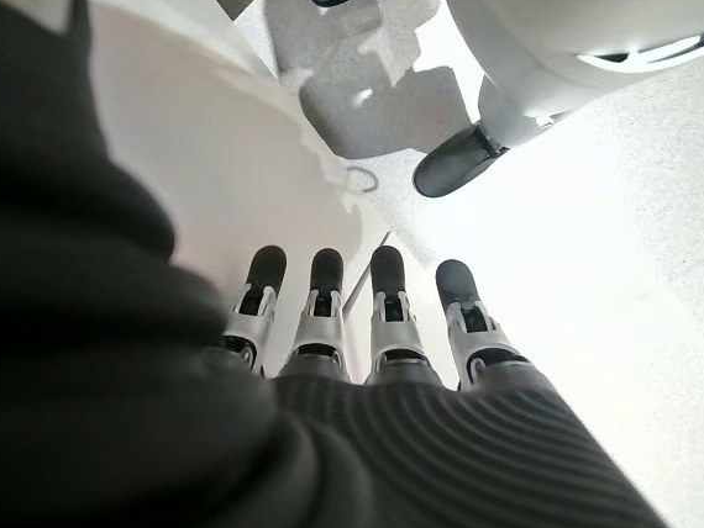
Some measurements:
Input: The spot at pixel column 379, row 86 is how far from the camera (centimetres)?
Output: About 52.6 cm.
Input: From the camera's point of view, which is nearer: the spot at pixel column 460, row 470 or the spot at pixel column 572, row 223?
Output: The spot at pixel column 460, row 470.
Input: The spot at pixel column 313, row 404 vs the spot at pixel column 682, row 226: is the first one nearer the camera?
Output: Yes.
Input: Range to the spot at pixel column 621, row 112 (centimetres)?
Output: 48.5 cm.
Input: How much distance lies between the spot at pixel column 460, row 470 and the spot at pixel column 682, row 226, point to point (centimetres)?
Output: Around 61.1 cm, point to point.
